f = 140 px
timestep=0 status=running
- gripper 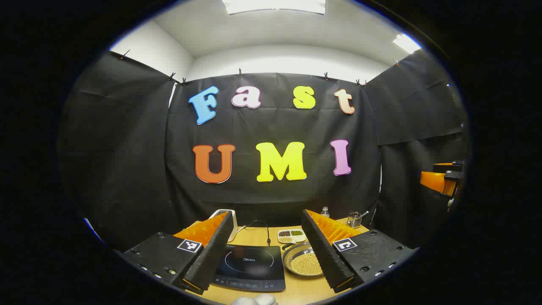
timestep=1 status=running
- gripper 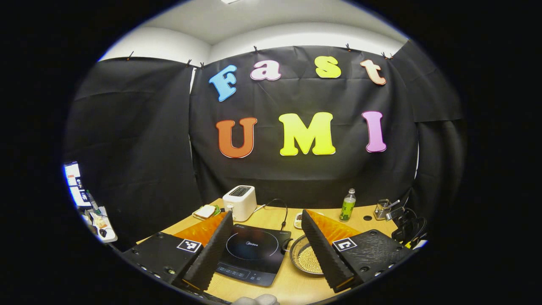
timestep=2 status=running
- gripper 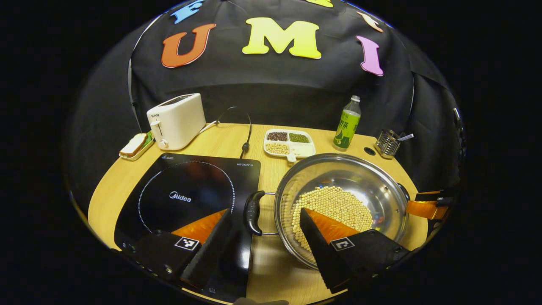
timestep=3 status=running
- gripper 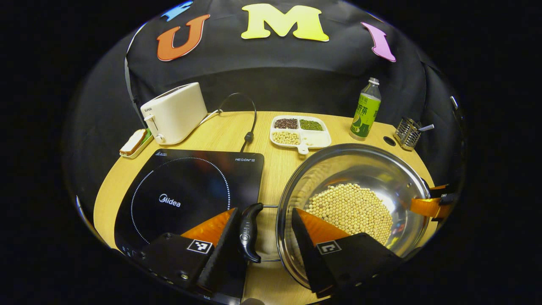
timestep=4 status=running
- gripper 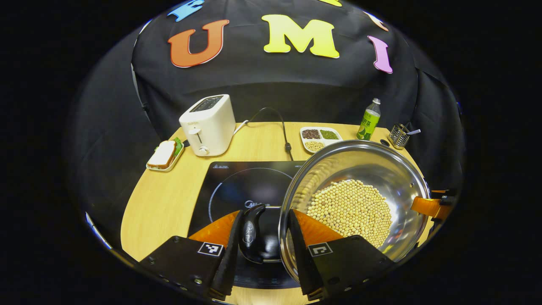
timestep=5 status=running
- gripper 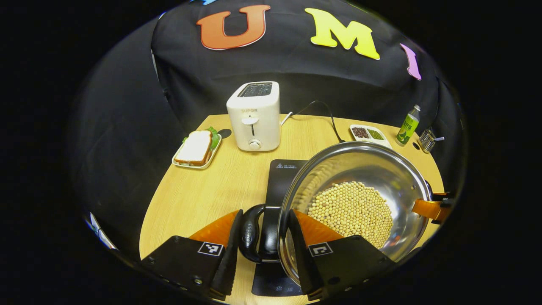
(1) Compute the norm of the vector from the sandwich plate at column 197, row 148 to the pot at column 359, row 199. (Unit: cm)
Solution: approx. 38.1 cm
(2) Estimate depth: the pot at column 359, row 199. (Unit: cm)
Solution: approx. 18.3 cm
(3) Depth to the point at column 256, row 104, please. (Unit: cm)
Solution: approx. 25.5 cm
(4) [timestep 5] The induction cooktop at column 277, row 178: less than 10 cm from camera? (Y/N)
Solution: N
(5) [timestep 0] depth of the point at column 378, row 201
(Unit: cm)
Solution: approx. 78.6 cm
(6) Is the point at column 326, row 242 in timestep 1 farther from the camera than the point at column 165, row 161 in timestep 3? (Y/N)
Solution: N
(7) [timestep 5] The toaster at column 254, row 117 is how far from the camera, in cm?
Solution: approx. 27.3 cm
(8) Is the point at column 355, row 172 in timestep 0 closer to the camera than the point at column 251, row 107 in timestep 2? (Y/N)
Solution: N
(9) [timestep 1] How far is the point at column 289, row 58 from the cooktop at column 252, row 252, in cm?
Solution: approx. 123.9 cm
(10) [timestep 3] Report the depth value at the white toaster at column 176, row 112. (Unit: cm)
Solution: approx. 28.4 cm
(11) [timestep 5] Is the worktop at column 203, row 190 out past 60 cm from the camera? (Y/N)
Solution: N
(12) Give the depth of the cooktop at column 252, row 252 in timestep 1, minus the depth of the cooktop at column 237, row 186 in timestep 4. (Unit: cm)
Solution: 7.6 cm
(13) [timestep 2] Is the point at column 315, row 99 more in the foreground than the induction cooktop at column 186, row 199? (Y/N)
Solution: N
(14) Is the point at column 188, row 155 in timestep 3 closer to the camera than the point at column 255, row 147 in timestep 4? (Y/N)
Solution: Y
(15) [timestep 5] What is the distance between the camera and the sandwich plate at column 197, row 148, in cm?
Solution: approx. 31.5 cm
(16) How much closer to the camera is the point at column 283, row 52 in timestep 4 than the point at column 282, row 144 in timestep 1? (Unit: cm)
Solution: 41.8 cm
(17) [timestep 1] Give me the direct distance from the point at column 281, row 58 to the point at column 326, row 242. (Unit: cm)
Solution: approx. 109.9 cm
